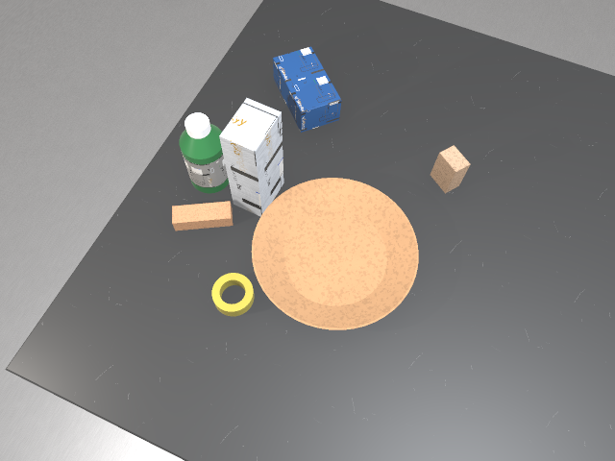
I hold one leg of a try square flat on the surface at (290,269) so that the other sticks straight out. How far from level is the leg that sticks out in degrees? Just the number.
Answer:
90
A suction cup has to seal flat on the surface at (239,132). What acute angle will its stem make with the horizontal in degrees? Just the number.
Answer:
90
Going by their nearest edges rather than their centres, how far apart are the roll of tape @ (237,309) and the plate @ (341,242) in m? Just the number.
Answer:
0.010
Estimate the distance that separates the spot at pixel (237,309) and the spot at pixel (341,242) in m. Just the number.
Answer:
0.166
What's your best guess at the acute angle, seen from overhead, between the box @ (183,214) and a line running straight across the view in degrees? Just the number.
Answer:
6
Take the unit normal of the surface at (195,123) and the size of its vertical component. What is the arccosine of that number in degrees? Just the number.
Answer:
0
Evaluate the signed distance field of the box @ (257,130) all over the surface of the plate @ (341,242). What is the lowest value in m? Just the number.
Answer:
0.005
